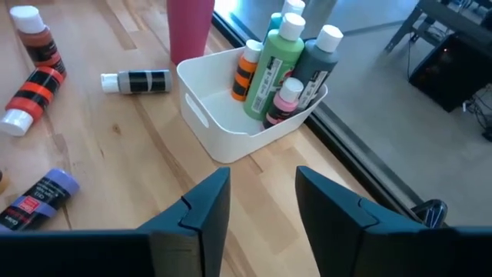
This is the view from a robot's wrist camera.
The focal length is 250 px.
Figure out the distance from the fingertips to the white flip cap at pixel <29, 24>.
0.365 m
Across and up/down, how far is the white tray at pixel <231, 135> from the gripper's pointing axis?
0.026 m to the left, then 0.045 m down
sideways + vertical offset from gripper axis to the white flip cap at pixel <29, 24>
0.271 m to the left, then 0.077 m up
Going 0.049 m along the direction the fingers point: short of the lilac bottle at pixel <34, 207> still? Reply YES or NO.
YES
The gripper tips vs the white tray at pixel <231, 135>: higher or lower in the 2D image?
lower
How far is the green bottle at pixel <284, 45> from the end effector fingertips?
0.244 m
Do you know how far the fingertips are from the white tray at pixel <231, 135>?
0.181 m
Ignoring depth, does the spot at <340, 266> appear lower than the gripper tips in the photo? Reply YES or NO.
YES
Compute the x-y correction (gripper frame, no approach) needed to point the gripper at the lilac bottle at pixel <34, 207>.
0.210 m to the left, then 0.090 m down
